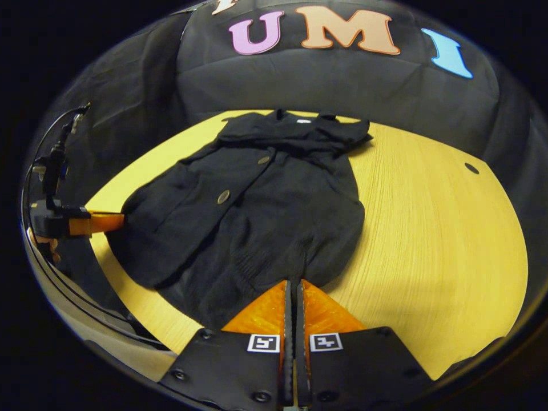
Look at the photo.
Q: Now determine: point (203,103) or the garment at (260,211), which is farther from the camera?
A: point (203,103)
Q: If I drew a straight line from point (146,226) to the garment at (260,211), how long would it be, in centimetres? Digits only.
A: 18.9
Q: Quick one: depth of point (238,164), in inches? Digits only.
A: 13.9
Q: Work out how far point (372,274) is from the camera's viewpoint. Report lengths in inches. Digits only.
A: 6.8
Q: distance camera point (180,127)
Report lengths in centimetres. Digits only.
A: 92.5
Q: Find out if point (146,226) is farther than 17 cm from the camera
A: yes
